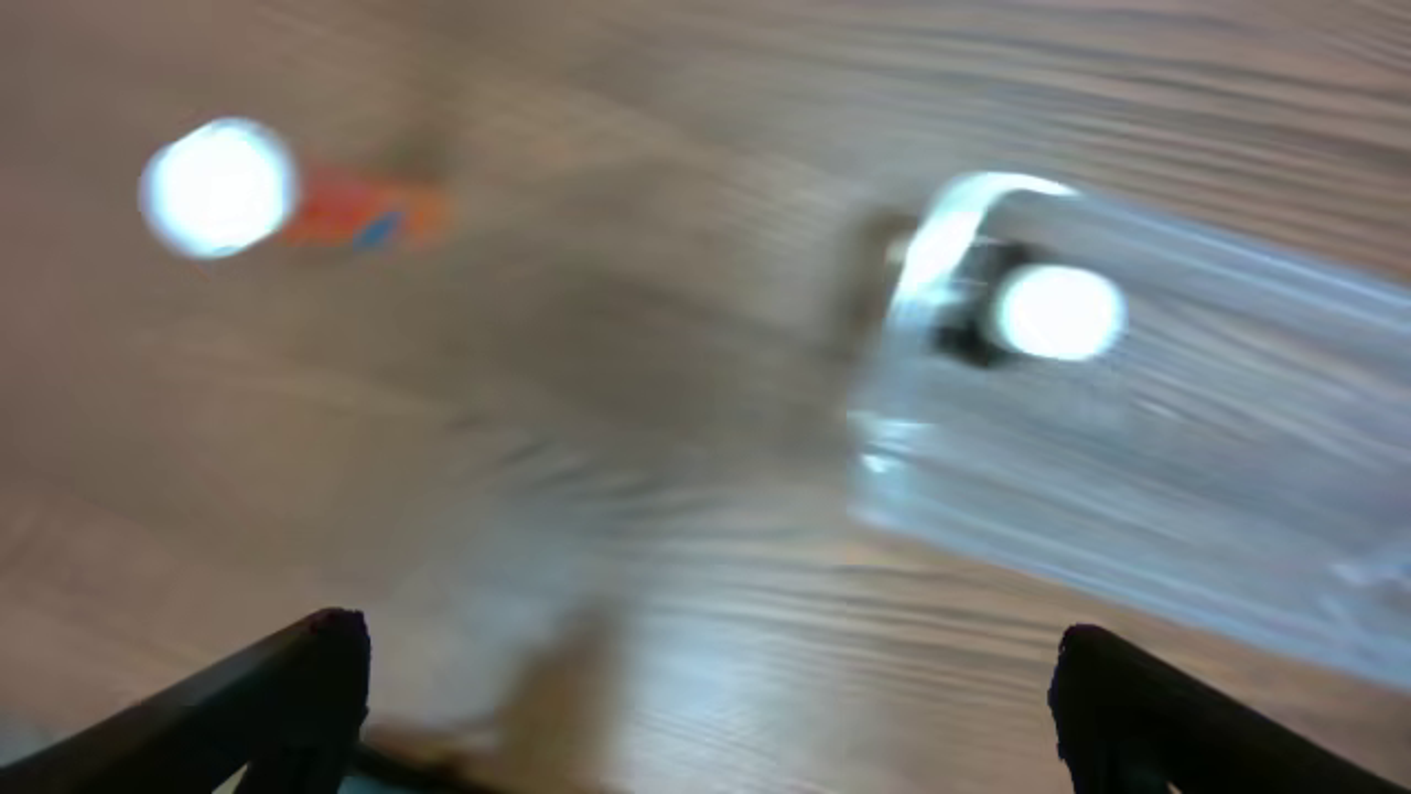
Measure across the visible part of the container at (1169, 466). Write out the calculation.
Real size ≈ 18.8 cm
Opposite edges: (1114, 600), (1223, 234)
Apparent size = sqrt((1223 - 1114)^2 + (600 - 234)^2) = 382 px
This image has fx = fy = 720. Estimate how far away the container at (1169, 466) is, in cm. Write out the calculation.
Distance = focal length * real size / apparent size = 720 * 18.8 / 382 = 35.4 cm
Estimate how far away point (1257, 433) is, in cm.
35.2
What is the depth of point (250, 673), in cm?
7.3
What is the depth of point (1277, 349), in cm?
34.4
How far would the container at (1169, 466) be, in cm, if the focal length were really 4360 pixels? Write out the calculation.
Distance = focal length * real size / apparent size = 4360 * 18.8 / 382 = 214.6 cm
